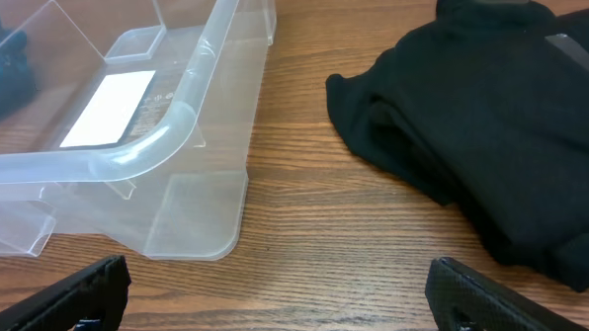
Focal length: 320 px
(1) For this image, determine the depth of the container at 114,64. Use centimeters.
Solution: 43.5 cm
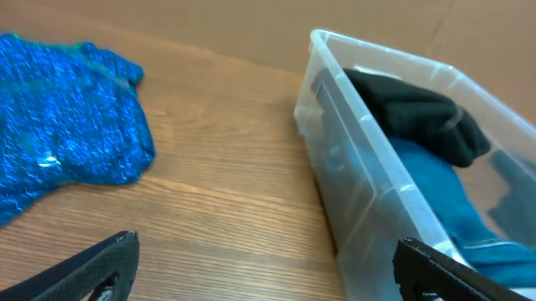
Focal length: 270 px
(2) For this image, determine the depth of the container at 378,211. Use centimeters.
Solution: 21.4 cm
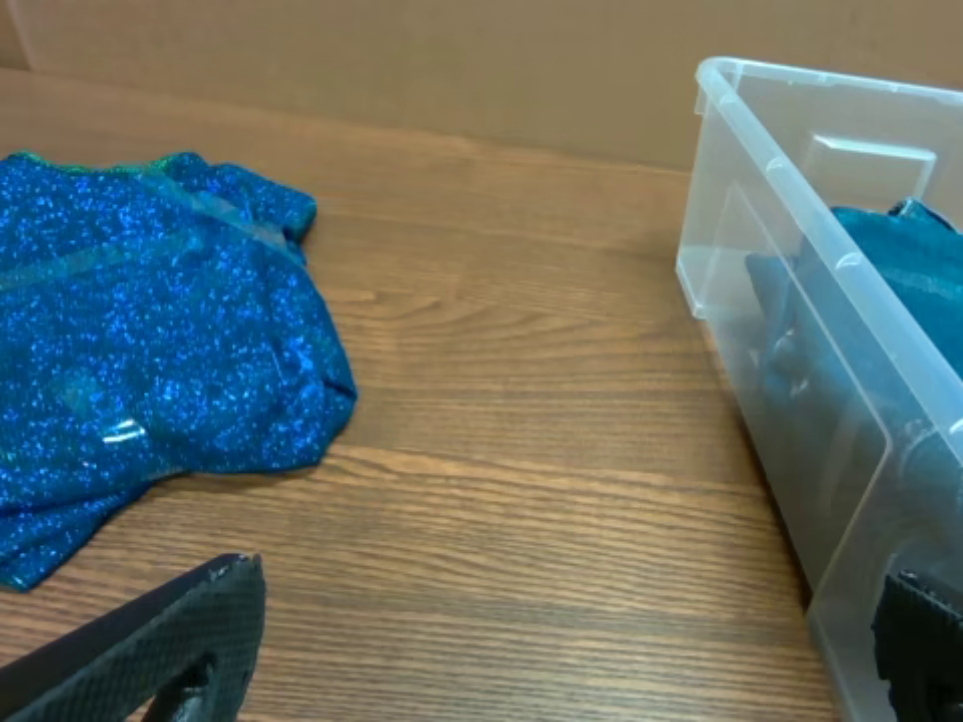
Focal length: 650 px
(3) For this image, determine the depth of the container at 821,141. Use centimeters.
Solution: 42.9 cm
